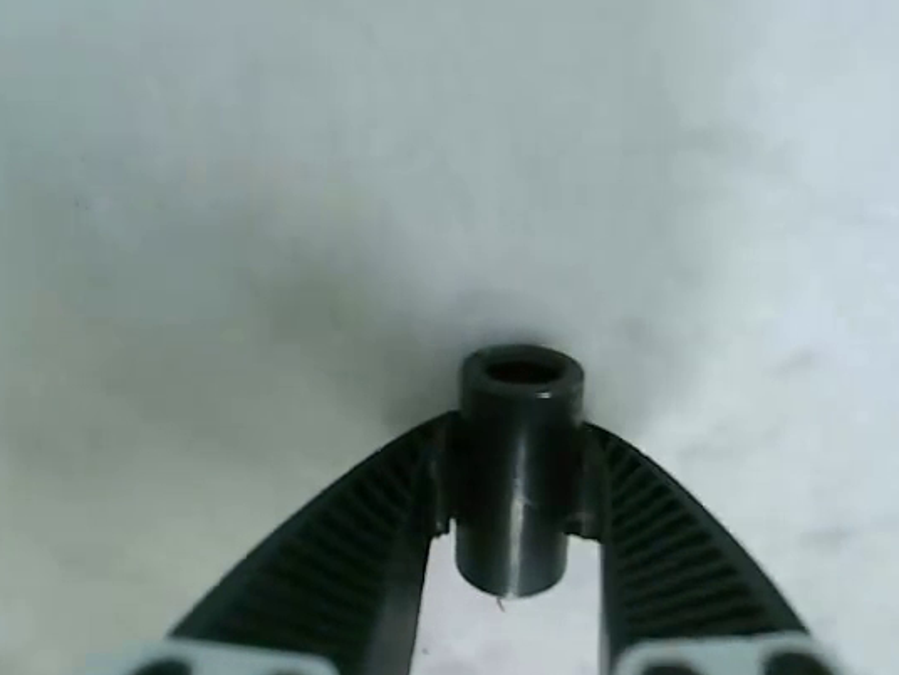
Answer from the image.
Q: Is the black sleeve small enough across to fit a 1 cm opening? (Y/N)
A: N.
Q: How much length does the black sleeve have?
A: A ruler laid along the black sleeve would read about 4.2 cm.
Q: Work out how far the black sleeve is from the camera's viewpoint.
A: From where the picture was taken, the black sleeve is about 11.8 cm away.
